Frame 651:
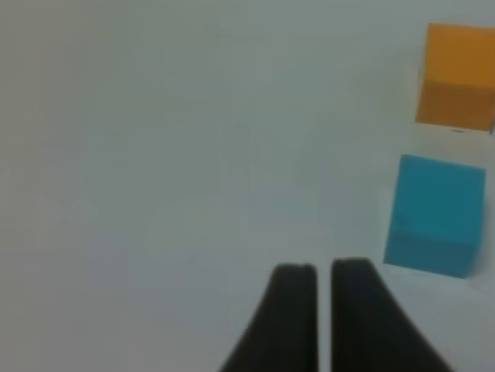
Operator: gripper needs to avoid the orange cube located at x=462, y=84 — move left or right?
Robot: left
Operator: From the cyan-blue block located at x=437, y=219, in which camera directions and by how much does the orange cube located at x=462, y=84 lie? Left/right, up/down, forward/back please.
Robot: 21 millimetres to the right / 63 millimetres up / 42 millimetres forward
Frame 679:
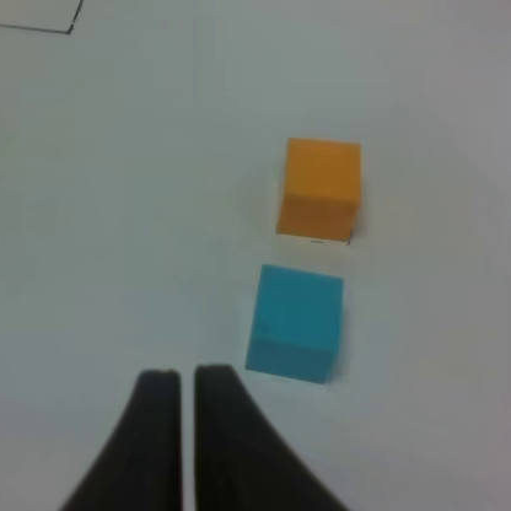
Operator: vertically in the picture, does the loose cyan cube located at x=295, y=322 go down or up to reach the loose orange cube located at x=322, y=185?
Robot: up
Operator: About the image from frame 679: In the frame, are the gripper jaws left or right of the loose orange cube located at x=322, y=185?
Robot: left
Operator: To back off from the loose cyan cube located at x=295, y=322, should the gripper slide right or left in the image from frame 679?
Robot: left
